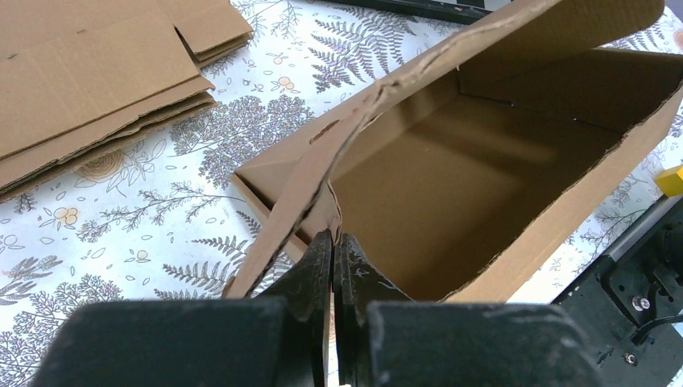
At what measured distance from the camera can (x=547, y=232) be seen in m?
0.182

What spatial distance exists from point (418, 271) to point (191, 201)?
0.642ft

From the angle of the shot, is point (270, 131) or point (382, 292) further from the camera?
point (270, 131)

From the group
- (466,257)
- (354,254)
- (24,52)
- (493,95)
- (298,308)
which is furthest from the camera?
(493,95)

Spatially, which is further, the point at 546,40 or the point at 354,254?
the point at 546,40

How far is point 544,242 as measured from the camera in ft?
0.608

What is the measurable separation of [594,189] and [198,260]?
0.282 metres

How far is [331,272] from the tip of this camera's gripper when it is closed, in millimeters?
49

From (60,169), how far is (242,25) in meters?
0.185

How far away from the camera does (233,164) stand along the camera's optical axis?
0.310m

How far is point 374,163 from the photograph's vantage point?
318 millimetres

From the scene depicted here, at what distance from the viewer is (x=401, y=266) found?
237 mm

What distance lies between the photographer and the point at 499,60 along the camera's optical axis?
31.0cm

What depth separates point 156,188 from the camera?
0.292 meters

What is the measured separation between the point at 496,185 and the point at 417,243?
0.266 feet

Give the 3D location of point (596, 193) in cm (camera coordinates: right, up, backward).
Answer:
(15.0, 0.2, -20.3)

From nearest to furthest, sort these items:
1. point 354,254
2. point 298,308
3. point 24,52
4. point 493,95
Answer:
point 298,308, point 354,254, point 24,52, point 493,95

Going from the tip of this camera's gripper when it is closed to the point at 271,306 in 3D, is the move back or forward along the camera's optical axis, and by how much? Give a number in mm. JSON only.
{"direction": "back", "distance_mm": 116}

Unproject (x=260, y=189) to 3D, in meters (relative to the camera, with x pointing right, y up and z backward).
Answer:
(-0.062, 0.006, -0.259)

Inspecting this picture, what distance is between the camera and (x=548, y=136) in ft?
0.957

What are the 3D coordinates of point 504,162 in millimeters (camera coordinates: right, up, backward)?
(133, 29, -284)

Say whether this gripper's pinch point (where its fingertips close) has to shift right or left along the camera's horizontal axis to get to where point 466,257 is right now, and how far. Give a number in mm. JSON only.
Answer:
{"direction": "right", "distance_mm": 84}

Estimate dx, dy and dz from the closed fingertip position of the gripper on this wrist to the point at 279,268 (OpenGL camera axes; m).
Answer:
(-0.052, -0.041, -0.143)

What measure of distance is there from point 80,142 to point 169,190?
0.235 ft

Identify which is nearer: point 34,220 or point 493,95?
point 34,220

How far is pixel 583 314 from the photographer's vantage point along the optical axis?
0.331 meters

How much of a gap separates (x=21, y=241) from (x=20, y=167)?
0.200 ft
